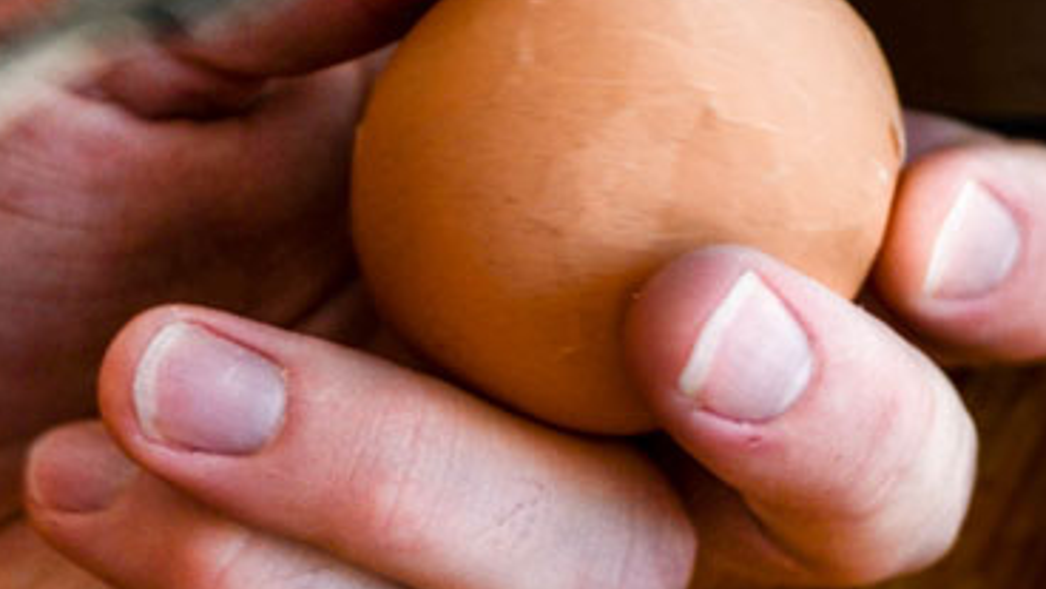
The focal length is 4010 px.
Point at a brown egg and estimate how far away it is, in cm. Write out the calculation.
Location: (615, 149)
Opposite edges: (365, 274), (859, 24)
Apparent span = sqrt((859 - 365)**2 + (274 - 24)**2) = 554 px
Physical span ~ 4.7 cm
Depth = focal length * physical span / apparent span = 4010 * 4.7 / 554 = 34.0 cm
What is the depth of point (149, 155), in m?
0.382
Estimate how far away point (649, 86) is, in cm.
33.3
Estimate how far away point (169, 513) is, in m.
0.352
